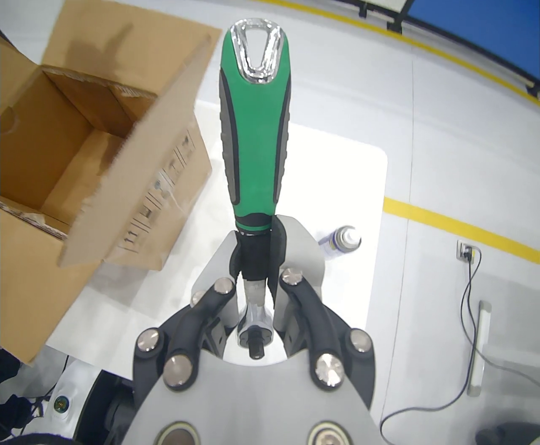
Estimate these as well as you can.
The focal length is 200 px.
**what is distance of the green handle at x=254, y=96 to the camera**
3.0 inches

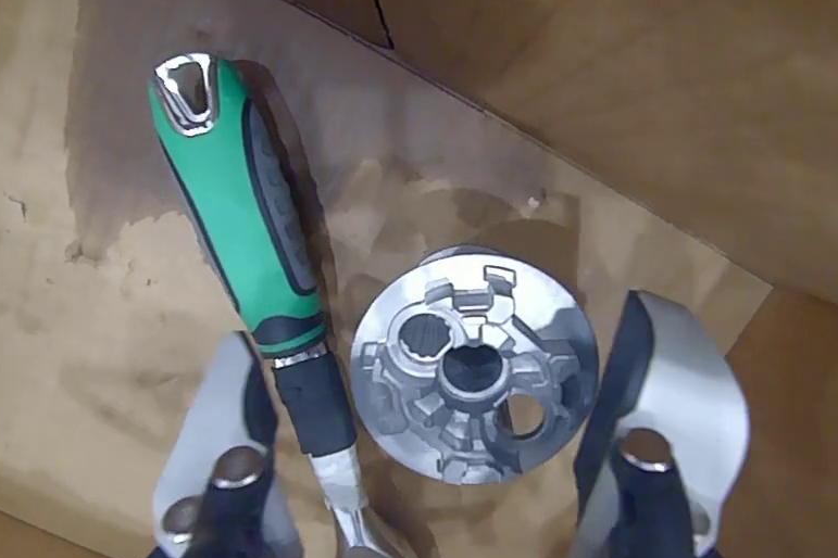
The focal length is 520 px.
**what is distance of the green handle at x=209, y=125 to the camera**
5.3 inches

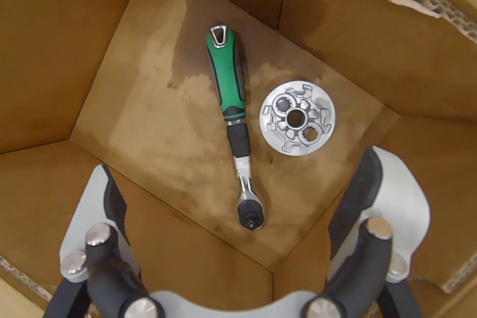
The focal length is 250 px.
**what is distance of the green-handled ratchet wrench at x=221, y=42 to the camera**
8.5 inches

